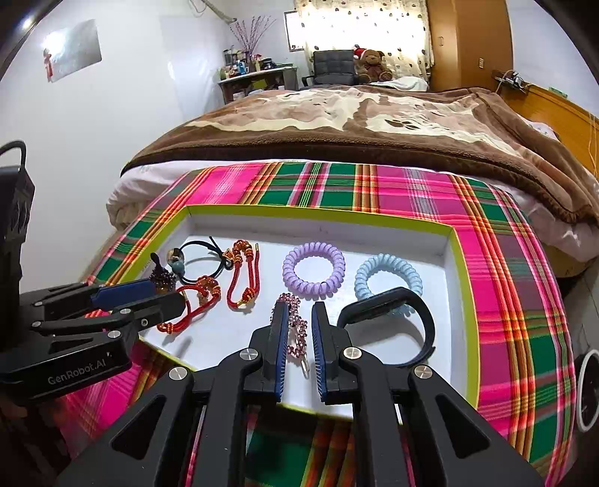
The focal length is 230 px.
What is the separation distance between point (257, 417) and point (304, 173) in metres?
0.29

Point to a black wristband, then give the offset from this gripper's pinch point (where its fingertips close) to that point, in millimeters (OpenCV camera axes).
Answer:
[427, 321], offset (81, 8, -4)

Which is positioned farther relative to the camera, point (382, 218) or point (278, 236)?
point (278, 236)

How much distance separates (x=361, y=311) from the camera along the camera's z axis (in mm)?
133

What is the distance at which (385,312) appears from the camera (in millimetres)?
137

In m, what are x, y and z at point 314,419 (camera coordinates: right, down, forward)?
(0.010, 0.101, 0.111)

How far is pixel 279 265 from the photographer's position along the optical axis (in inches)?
7.81

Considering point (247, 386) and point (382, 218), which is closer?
point (247, 386)

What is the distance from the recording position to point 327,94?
3.779 ft

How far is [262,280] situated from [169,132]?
2.785ft

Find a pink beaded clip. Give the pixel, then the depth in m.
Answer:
(295,330), 0.152 m

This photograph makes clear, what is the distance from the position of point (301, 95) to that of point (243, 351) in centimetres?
150.6

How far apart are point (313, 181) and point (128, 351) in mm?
274

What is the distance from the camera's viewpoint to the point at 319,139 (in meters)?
0.44

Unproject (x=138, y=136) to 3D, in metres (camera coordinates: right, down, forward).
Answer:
(-1.103, -0.798, 1.167)

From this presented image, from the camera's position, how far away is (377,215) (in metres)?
0.18

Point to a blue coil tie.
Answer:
(387,260)

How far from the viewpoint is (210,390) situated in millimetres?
59

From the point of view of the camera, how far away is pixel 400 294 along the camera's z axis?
0.13 meters

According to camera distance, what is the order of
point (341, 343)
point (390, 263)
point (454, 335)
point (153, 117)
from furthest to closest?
point (153, 117) > point (390, 263) > point (454, 335) > point (341, 343)

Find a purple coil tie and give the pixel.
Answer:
[313,247]
